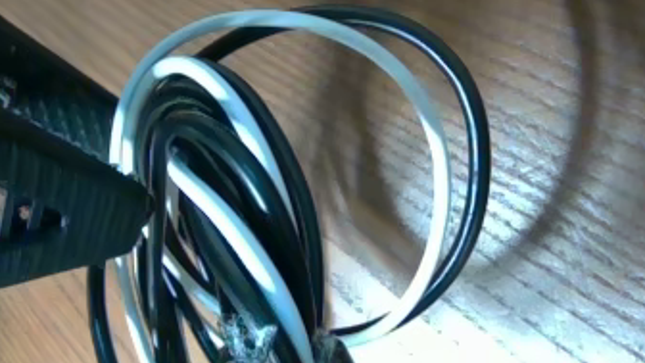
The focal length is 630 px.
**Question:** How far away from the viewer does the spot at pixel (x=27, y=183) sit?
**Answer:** 10.0 centimeters

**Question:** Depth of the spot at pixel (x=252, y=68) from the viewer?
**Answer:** 20.2 centimeters

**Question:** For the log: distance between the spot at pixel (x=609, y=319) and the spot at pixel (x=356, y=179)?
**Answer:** 7.3 centimeters

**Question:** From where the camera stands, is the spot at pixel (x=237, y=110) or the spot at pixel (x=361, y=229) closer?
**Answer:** The spot at pixel (x=237, y=110)

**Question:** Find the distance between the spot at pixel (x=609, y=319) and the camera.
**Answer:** 14.4 centimeters

